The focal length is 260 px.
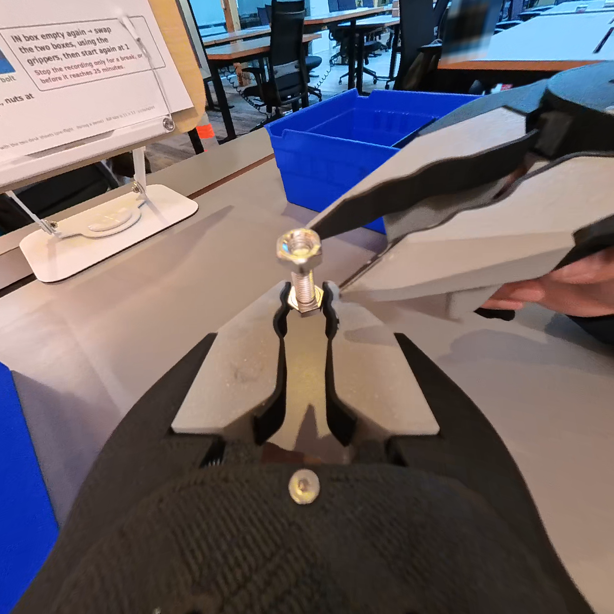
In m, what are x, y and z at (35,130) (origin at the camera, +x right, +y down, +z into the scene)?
(-0.250, -0.163, 0.237)

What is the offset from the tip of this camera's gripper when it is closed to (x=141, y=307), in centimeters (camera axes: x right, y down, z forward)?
(-17.8, 1.5, 12.5)

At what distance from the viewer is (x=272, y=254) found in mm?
319

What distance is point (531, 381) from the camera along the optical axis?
193mm

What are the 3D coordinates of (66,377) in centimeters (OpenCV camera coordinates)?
(-21.3, 6.2, 22.8)

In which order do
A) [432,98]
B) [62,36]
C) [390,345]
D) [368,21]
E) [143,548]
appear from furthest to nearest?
1. [368,21]
2. [432,98]
3. [62,36]
4. [390,345]
5. [143,548]

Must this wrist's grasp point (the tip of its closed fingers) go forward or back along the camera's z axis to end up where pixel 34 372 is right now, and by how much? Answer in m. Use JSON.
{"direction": "forward", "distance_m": 0.081}

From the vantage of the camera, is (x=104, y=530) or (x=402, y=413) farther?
(x=402, y=413)

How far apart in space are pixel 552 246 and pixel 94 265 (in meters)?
0.433

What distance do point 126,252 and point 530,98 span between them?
414 millimetres

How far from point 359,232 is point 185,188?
338 millimetres

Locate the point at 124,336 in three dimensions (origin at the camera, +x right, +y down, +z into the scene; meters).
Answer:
(-0.180, 0.029, 0.254)

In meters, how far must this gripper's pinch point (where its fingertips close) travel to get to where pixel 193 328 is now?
0.154

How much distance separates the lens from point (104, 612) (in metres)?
0.037

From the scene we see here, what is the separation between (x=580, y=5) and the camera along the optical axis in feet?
8.235

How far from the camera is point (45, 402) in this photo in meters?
0.214

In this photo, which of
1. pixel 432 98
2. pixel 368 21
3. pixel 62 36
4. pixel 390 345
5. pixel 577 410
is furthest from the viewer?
pixel 368 21

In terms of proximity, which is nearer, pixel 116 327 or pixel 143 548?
pixel 143 548

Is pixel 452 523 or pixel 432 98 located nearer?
pixel 452 523

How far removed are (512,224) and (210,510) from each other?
10.2cm

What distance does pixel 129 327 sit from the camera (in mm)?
261

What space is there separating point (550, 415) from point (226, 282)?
0.990 ft

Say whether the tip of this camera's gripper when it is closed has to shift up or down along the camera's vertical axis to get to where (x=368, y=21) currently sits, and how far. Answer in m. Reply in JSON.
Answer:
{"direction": "up", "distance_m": 3.699}

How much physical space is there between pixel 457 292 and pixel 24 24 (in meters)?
0.393

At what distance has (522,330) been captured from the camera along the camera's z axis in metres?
0.220

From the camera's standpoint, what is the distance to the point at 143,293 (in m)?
0.292

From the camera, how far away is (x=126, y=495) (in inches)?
2.04
